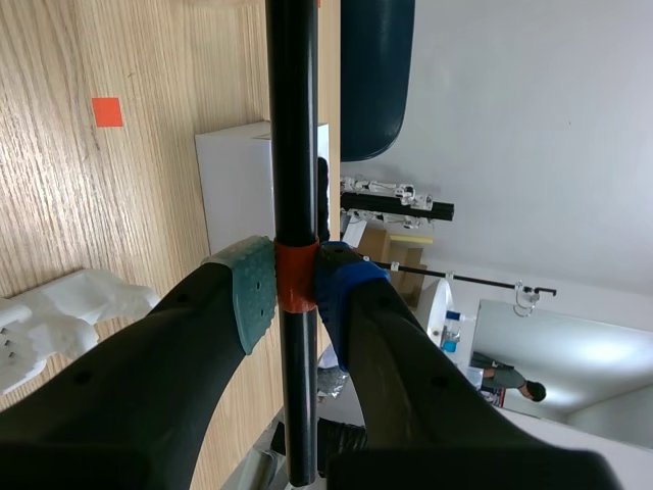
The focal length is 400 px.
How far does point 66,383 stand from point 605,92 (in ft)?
4.971

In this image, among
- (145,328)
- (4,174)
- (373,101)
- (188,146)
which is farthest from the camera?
(373,101)

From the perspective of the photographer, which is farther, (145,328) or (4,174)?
(4,174)

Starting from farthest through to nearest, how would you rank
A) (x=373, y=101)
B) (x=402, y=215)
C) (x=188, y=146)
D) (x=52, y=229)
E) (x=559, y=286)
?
(x=559, y=286) → (x=402, y=215) → (x=373, y=101) → (x=188, y=146) → (x=52, y=229)

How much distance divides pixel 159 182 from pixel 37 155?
0.301 ft

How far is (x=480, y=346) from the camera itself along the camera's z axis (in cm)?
277.2

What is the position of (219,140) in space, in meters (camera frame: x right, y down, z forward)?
(-0.093, -0.084, 0.326)

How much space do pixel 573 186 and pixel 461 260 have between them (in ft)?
2.961

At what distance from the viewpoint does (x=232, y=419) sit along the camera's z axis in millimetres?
459

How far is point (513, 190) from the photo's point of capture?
5.550 feet

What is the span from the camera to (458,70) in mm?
1316

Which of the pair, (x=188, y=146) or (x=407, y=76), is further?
(x=407, y=76)

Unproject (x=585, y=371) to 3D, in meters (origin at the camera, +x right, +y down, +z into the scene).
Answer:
(1.646, 0.839, 2.576)

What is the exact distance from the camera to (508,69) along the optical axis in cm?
125.4

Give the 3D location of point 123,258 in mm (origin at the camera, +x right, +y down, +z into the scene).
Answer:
(-155, 12, 294)

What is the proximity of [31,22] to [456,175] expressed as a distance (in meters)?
1.680

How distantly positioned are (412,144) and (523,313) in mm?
1293

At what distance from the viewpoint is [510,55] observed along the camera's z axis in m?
1.212

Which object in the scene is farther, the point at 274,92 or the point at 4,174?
the point at 4,174

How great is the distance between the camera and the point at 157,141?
1.000 ft

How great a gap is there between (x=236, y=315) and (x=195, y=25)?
30.6 centimetres

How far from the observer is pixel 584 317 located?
211.0cm

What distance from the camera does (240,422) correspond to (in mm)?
476
